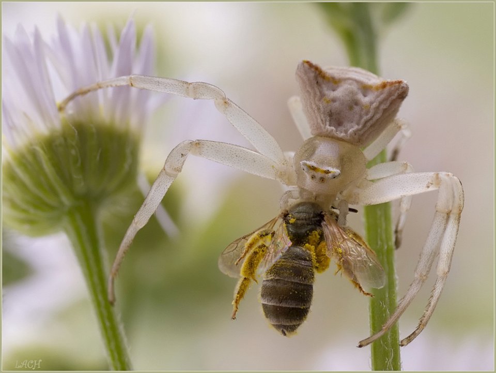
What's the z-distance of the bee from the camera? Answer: 5.2 centimetres.
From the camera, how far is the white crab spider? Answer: 5.9 centimetres.
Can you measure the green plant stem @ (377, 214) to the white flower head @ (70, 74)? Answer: 2.4 centimetres.
